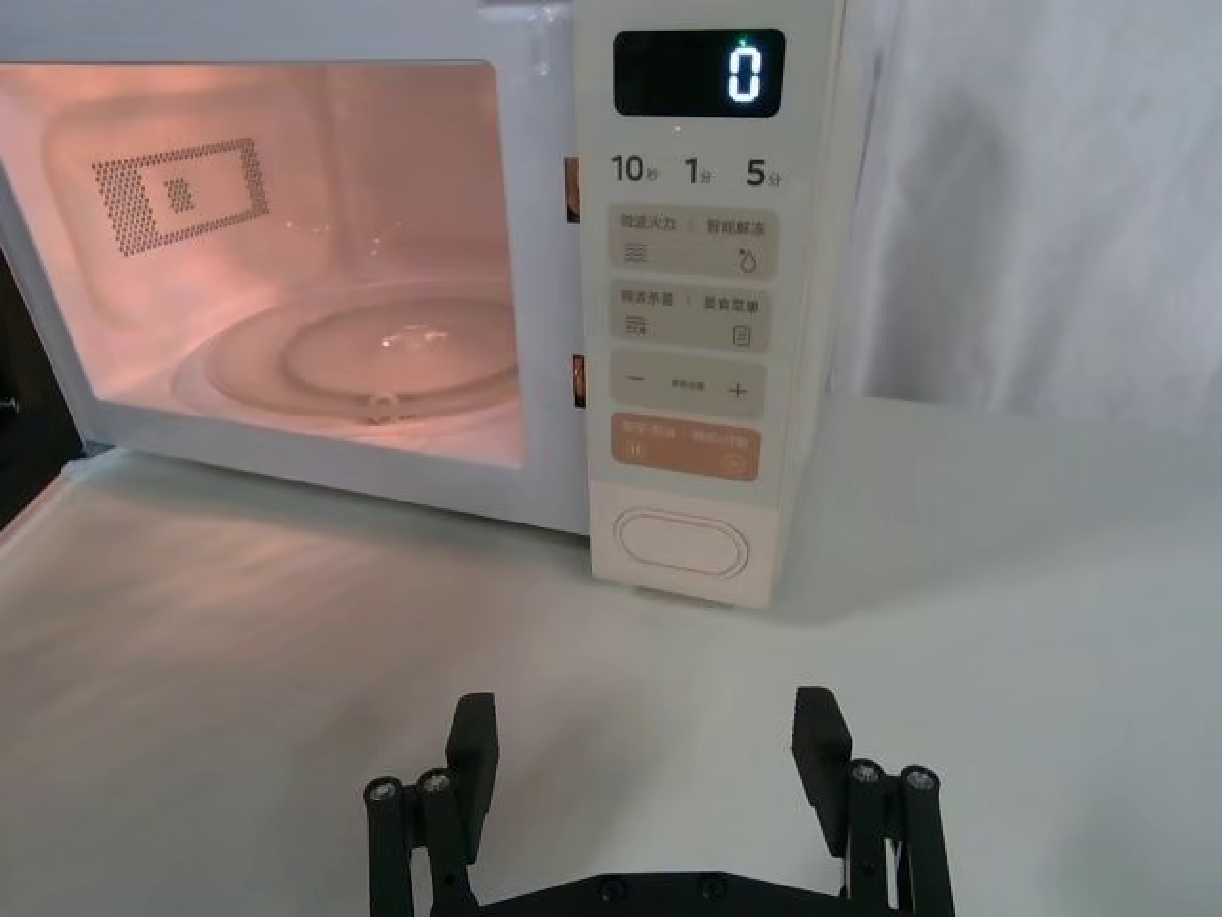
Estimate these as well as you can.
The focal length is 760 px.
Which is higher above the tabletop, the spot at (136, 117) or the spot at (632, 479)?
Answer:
The spot at (136, 117) is higher.
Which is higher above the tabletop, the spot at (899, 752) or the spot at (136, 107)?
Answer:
The spot at (136, 107) is higher.
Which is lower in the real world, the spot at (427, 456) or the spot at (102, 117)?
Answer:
The spot at (427, 456) is lower.
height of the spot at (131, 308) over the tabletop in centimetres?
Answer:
Its height is 8.0 centimeters.
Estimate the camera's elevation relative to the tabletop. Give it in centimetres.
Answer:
The camera is at 23.5 centimeters.
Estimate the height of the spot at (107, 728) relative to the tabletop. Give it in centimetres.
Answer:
Its height is 0.0 centimeters.
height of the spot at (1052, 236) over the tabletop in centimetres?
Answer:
Its height is 9.8 centimeters.
